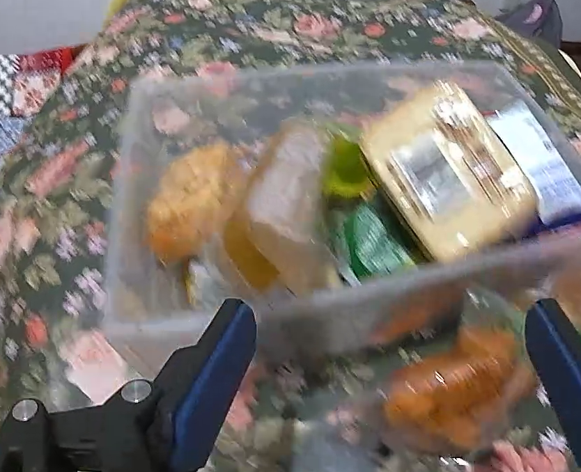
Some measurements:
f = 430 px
Q: Where in the image do you see the floral bedspread, and how far from the camera (in meters)? If something is missing from the image, reply "null".
A: (322, 35), 0.503 metres
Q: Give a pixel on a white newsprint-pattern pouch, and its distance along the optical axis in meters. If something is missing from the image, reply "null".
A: null
Q: Where in the image can you see a yellow packet? If something is missing from the image, reply "null".
A: (448, 175)
